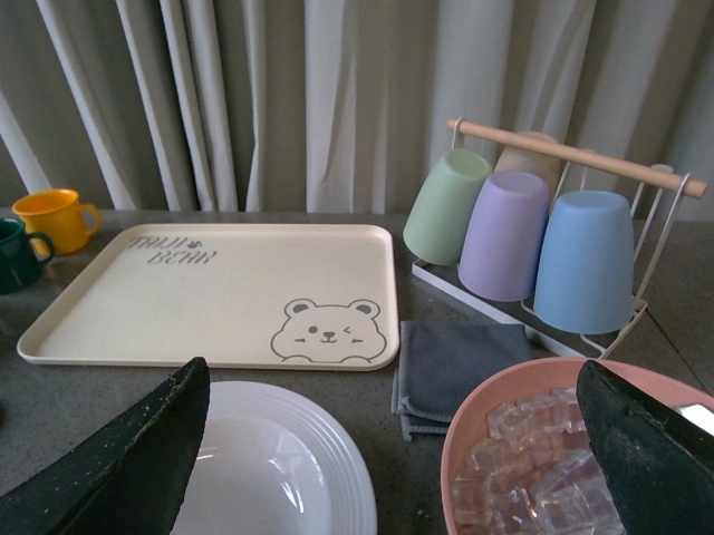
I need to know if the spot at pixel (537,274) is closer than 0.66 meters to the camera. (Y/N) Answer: Y.
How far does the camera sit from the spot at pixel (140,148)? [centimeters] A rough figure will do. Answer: Approx. 67 centimeters.
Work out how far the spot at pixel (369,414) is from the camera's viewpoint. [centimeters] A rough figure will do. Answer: Approx. 37 centimeters.
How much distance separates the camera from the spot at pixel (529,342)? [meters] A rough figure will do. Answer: Approx. 0.44 meters.
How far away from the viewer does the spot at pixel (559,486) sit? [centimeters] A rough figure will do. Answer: Approx. 25 centimeters.
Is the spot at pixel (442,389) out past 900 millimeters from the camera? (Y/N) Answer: N.
